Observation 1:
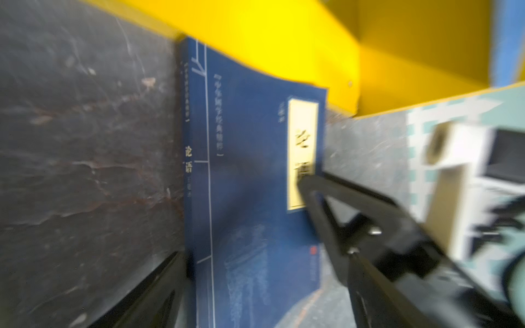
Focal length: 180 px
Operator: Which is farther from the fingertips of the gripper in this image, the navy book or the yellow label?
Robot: yellow label
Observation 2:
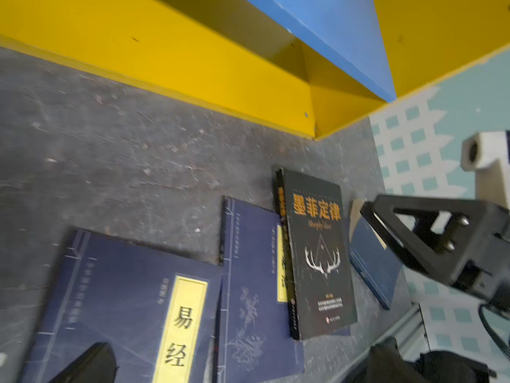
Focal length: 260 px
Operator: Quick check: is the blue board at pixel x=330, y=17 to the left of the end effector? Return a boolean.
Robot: false
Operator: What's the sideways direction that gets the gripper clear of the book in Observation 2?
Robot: left
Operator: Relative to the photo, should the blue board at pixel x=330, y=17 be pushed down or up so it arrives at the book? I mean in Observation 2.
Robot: down
